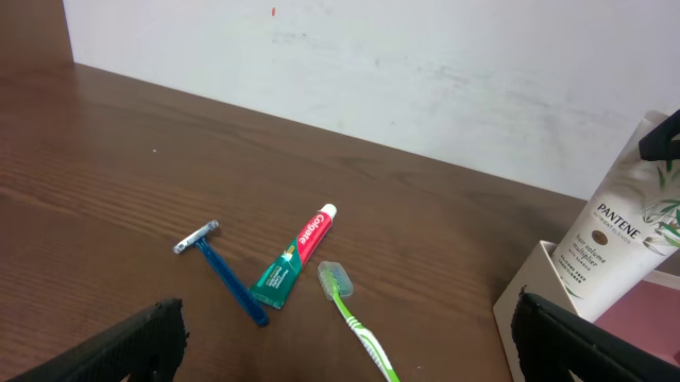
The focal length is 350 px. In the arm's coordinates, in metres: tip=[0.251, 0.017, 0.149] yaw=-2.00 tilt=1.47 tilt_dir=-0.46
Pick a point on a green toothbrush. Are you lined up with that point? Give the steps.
Green toothbrush: pixel (367, 339)
Spot straight below the gripper: below the picture
Gap right in the picture ≈ 0.061 m
Gap up in the picture ≈ 0.106 m
Picture right, in the arm's axes = (cos(yaw), sin(yaw)) = (cos(-2.00), sin(-2.00)) = (-0.416, -0.909)
Picture up, in the arm's axes = (-sin(yaw), cos(yaw)) = (0.909, -0.416)
Move = gap right · picture right + gap up · picture up = 0.061 · (-0.416, -0.909) + 0.106 · (0.909, -0.416) = (0.071, -0.100) m
Target = tip + move = (0.251, 0.017) + (0.071, -0.100) = (0.322, -0.083) m
Distance to move = √(0.071² + (-0.100)²) = 0.123 m
Lined up (within 0.02 m)? 0.123 ≥ 0.02, so no
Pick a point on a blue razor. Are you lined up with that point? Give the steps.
Blue razor: pixel (222, 273)
Spot straight below the gripper: below the picture
Gap right in the picture ≈ -0.065 m
Gap up in the picture ≈ 0.151 m
Picture right, in the arm's axes = (cos(yaw), sin(yaw)) = (cos(-2.00), sin(-2.00)) = (-0.416, -0.909)
Picture up, in the arm's axes = (-sin(yaw), cos(yaw)) = (0.909, -0.416)
Move = gap right · picture right + gap up · picture up = -0.065 · (-0.416, -0.909) + 0.151 · (0.909, -0.416) = (0.164, -0.004) m
Target = tip + move = (0.251, 0.017) + (0.164, -0.004) = (0.415, 0.013) m
Distance to move = √(0.164² + (-0.004)²) = 0.164 m
Lined up (within 0.02 m)? 0.164 ≥ 0.02, so no
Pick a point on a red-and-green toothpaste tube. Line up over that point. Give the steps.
Red-and-green toothpaste tube: pixel (295, 258)
Spot straight below the gripper: below the picture
Gap right in the picture ≈ -0.006 m
Gap up in the picture ≈ 0.173 m
Picture right, in the arm's axes = (cos(yaw), sin(yaw)) = (cos(-2.00), sin(-2.00)) = (-0.416, -0.909)
Picture up, in the arm's axes = (-sin(yaw), cos(yaw)) = (0.909, -0.416)
Move = gap right · picture right + gap up · picture up = -0.006 · (-0.416, -0.909) + 0.173 · (0.909, -0.416) = (0.160, -0.067) m
Target = tip + move = (0.251, 0.017) + (0.160, -0.067) = (0.411, -0.050) m
Distance to move = √(0.160² + (-0.067)²) = 0.173 m
Lined up to begin with (within 0.02 m)? 0.173 ≥ 0.02, so no
